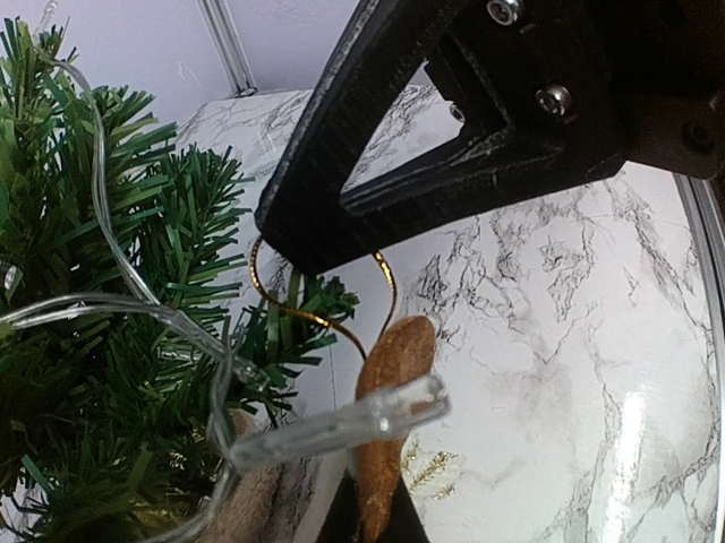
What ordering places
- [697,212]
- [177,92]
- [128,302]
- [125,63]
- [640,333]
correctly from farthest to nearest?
1. [177,92]
2. [125,63]
3. [697,212]
4. [640,333]
5. [128,302]

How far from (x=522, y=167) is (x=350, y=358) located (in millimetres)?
189

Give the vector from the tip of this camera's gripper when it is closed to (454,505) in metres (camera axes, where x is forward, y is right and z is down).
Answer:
(0.080, 0.043, 0.065)

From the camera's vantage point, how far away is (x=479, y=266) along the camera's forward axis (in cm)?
26.5

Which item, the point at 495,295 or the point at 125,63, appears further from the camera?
the point at 125,63

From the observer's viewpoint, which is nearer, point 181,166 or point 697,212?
point 181,166

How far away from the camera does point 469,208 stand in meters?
0.075

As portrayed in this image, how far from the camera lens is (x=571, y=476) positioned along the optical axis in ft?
0.546

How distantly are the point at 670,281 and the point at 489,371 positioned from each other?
159 millimetres

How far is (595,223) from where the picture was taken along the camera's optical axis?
268mm

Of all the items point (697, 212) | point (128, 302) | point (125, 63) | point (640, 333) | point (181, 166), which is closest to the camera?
point (128, 302)

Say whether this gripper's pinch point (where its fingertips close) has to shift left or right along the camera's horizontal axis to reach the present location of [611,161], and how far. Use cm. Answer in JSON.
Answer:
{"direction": "right", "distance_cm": 5.2}

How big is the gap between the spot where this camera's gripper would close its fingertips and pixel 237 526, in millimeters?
103

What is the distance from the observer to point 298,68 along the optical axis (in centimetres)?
60.5

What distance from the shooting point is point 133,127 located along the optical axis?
78 mm

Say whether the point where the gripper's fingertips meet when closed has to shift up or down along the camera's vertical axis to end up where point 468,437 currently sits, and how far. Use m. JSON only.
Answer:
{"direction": "down", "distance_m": 0.034}

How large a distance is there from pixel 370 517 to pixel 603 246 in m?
0.268

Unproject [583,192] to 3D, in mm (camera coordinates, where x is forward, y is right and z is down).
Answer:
(290, 186, -75)

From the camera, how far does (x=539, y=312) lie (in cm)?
23.2

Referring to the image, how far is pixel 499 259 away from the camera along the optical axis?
0.870ft

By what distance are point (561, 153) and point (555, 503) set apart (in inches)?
7.07

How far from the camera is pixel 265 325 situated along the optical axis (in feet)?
0.275

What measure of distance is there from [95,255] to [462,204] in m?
0.093

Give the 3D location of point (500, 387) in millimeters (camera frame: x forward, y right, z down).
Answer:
(208, 76, 63)

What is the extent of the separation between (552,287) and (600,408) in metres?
0.090

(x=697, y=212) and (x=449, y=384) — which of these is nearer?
(x=449, y=384)

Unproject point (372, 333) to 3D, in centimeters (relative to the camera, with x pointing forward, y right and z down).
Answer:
(24.9, 0.2, 3.5)
